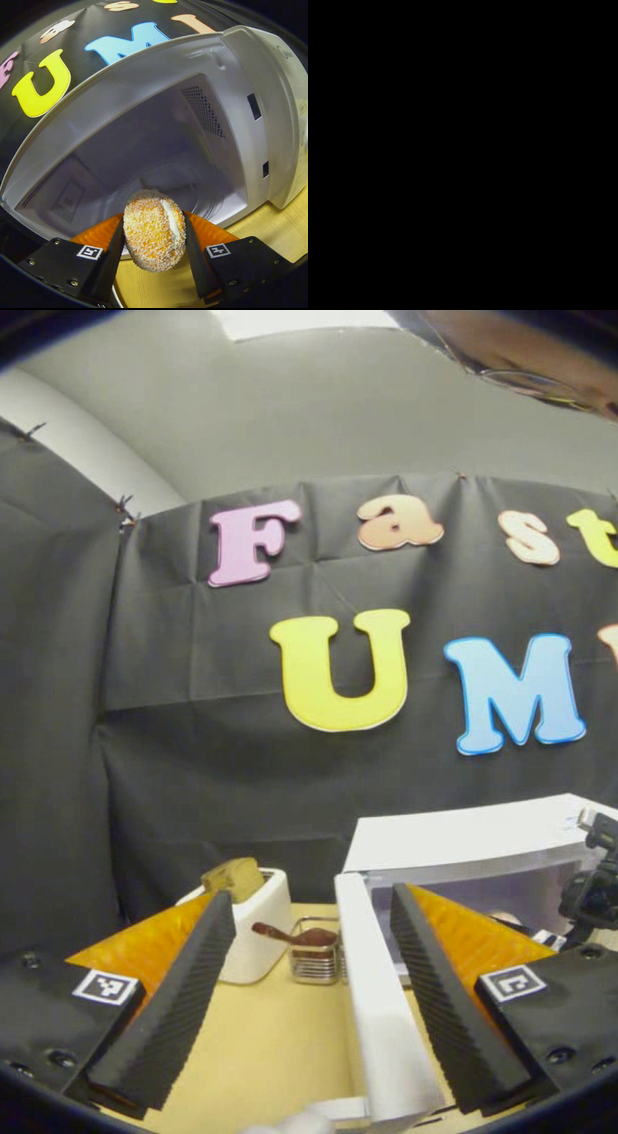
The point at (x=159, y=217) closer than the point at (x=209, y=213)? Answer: yes
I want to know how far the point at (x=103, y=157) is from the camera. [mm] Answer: 306
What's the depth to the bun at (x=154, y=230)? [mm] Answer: 91
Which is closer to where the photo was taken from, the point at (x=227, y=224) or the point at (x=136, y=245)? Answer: point at (x=136, y=245)
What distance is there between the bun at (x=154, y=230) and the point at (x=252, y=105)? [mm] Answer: 132
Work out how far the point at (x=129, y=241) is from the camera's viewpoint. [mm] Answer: 90
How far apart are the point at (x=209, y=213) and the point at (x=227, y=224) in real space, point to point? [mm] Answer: 38
